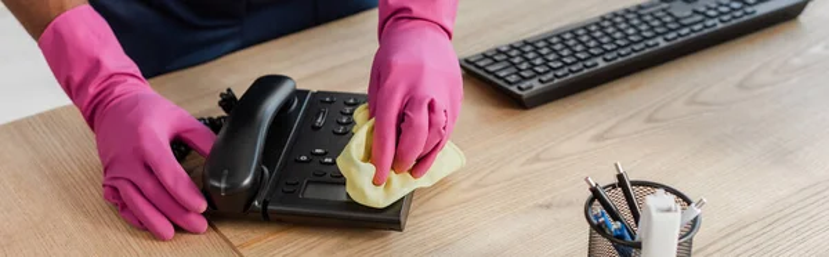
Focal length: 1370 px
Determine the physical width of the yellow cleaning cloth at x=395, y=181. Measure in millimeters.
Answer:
108 mm
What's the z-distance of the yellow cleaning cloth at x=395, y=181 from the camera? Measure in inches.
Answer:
47.4 in
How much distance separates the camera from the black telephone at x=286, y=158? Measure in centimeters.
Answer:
127.3 cm
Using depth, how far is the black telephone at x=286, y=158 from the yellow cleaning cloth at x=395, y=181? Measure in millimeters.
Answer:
125 mm
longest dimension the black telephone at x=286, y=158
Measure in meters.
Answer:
0.206 m
